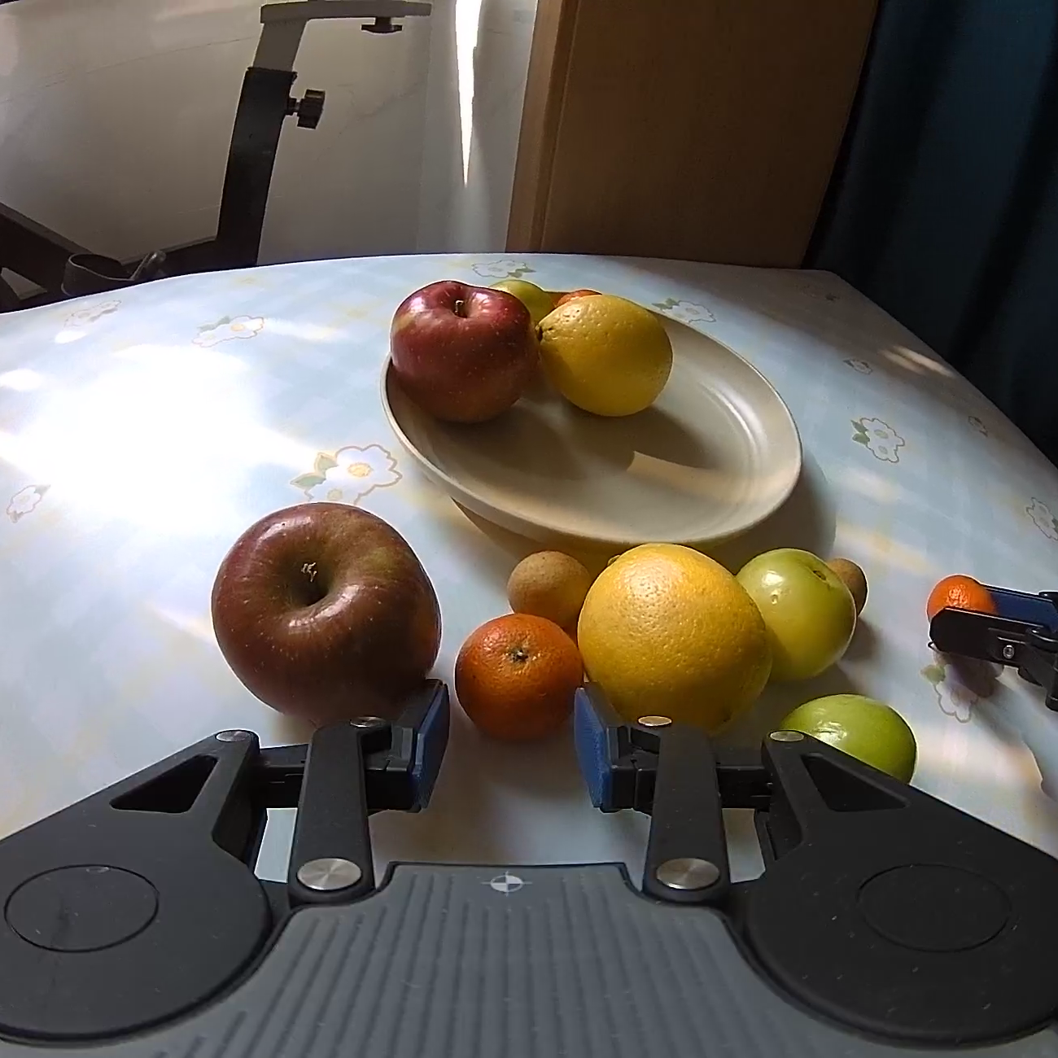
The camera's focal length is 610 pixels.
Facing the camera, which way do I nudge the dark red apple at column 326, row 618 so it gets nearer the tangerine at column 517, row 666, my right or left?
Left.
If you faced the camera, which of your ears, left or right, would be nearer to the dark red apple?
Right.
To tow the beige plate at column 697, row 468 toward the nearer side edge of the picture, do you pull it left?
No.
